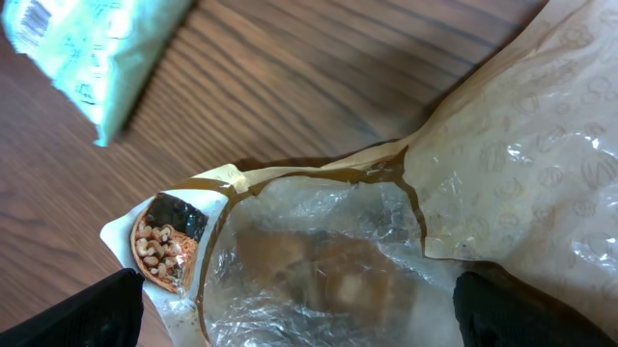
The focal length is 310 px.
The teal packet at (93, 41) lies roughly 12.8 centimetres from the fingertips.
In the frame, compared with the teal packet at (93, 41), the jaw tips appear lower.
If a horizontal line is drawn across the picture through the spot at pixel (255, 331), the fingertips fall above it.
